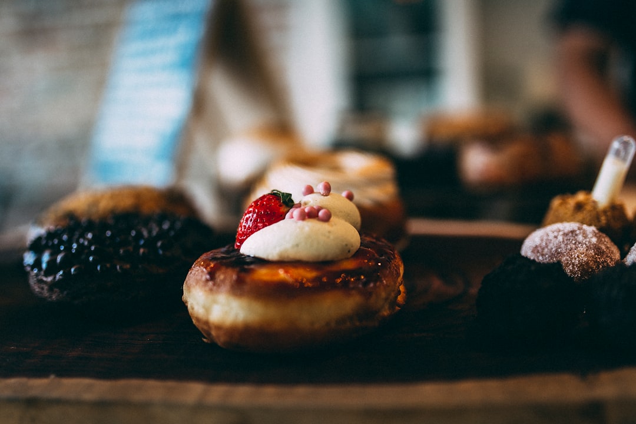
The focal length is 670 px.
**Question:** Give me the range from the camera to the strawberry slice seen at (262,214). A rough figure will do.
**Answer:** Depth: 305 millimeters.

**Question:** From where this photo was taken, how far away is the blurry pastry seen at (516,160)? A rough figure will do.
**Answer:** Approximately 572 millimeters.

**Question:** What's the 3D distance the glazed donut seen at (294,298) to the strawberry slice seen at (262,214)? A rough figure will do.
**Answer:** 50 millimeters or so.

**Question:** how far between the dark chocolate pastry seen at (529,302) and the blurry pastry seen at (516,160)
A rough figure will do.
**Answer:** It comes to 322 millimeters.

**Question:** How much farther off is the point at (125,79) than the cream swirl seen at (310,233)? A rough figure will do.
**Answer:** About 324 millimeters.

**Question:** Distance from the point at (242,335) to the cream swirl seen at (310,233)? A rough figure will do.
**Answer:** My estimate is 51 millimeters.

